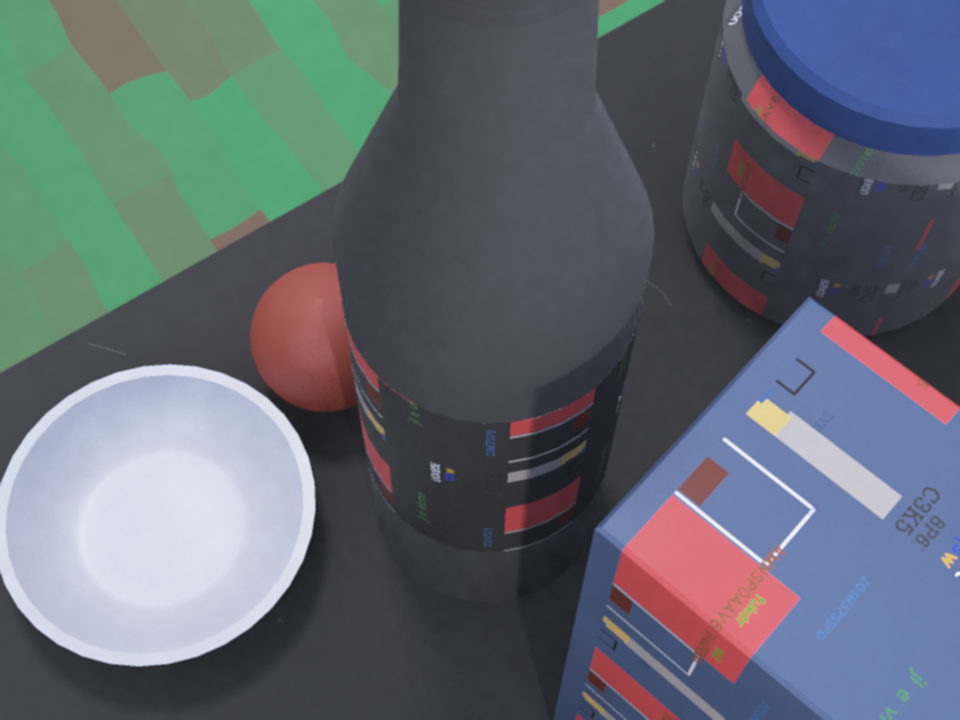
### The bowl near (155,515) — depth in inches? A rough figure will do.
16

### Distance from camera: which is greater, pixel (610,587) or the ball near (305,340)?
ball near (305,340)

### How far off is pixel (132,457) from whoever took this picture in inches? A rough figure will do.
16

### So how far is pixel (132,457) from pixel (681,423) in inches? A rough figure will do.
6

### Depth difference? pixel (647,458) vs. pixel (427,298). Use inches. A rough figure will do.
6

